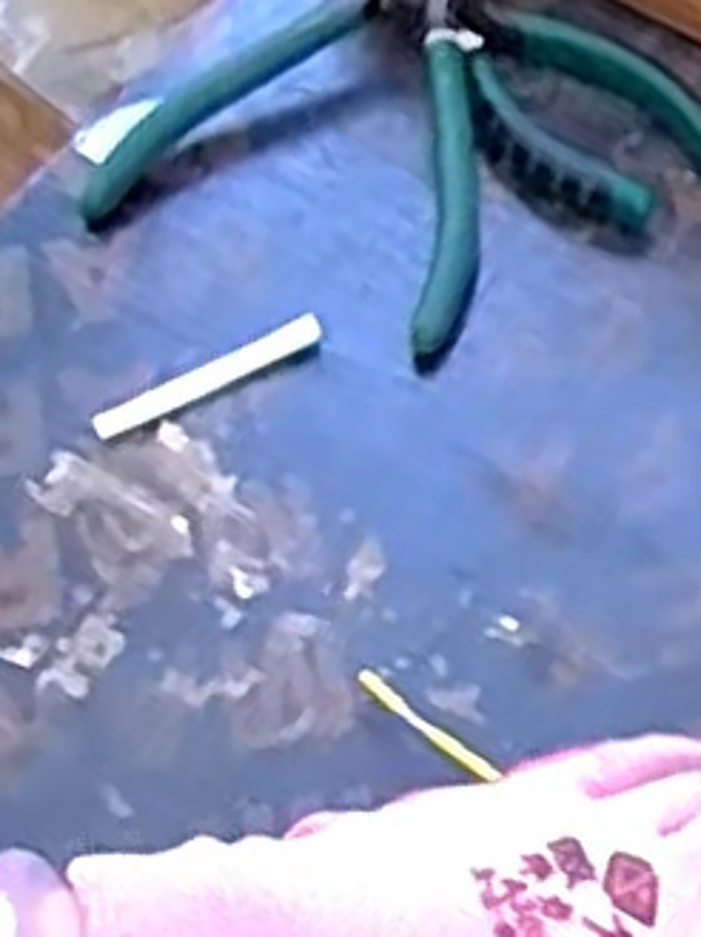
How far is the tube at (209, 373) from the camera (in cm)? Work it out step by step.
Edges: (94, 434), (320, 324)
Physical size ≈ 6.9 cm
Size in pixels = √((320 − 94)² + (434 − 324)²) = 251 px
Focal length ≈ 1790 px
Depth = focal length × physical size / size in pixels = 1790 × 6.9 / 251 = 49.2 cm
